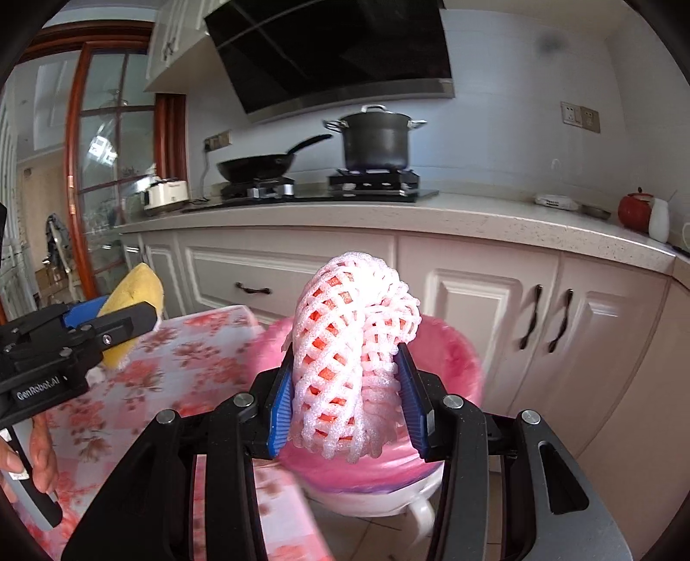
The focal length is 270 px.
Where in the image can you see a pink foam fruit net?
[345,345]

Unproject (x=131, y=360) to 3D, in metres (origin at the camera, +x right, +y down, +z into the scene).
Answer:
(-0.393, 0.138, 0.352)

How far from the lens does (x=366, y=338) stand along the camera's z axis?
0.11 meters

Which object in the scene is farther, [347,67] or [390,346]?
[347,67]

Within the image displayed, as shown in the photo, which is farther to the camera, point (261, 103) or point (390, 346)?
point (261, 103)

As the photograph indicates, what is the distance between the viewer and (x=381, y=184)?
0.64 m

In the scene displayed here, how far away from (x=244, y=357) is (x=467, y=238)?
403 mm

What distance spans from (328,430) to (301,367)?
0.03 meters

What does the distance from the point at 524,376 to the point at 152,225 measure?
4.059ft

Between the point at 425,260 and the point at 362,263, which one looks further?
the point at 425,260

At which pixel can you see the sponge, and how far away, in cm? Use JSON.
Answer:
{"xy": [134, 294], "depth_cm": 12.6}

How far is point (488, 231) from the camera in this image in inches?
14.06

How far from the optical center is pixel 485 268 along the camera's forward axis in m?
0.41

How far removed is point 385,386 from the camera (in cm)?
10.4

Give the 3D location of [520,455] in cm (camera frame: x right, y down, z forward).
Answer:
(4.9, 4.8, 5.1)

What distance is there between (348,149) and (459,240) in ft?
1.41

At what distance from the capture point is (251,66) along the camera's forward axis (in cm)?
77.5

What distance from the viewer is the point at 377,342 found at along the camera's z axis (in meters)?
0.11

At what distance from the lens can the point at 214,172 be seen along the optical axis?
1.35 metres

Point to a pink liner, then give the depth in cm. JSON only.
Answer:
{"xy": [457, 367], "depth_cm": 26.6}
